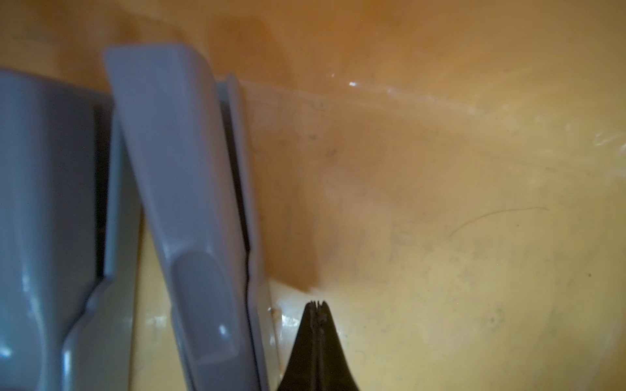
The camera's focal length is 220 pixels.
I'm trying to tell which is farther from the camera, the point at x=532, y=333 or the point at x=303, y=104.

point at x=532, y=333

distance from camera to the point at x=551, y=116? Give it in metres.

0.113

Measured from the camera, is the point at x=305, y=274 farther than the point at x=545, y=310? Write 1 for yes and 0 for no.

0

Distance from the point at x=532, y=333 to the point at x=447, y=225? Give it in metres.

0.108

Measure the point at x=305, y=274 to the point at x=545, y=310, straight line. Give it in metres.

0.165

Estimate depth: the point at x=447, y=225. Give it in metres.

0.116

